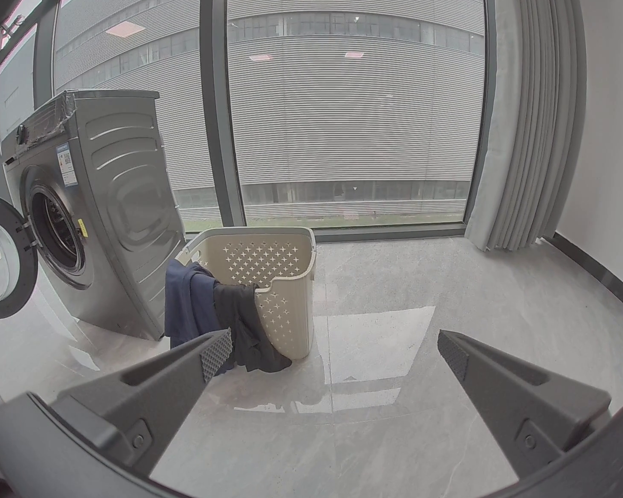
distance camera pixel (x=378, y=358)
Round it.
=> 0.65 meters
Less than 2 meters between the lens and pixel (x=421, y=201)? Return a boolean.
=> True
